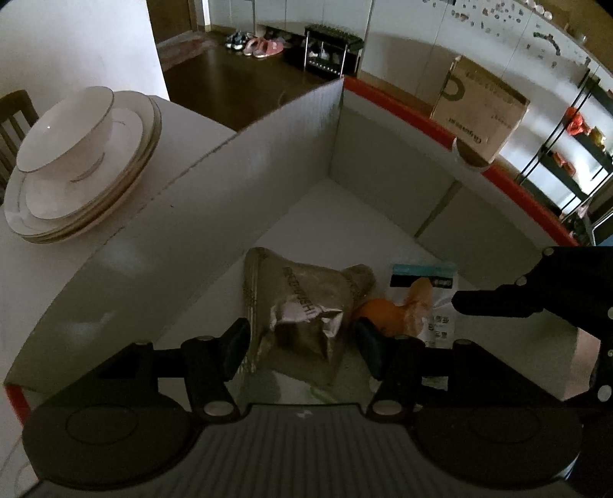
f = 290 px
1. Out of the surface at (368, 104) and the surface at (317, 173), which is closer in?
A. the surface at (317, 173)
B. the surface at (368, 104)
B
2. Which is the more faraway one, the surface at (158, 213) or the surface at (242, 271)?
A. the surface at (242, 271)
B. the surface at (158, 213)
A
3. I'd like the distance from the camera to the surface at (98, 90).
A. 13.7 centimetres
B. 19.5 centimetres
B
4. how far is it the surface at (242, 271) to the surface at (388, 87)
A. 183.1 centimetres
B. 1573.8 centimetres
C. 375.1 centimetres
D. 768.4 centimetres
A
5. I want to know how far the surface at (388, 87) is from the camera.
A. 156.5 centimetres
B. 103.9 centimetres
A
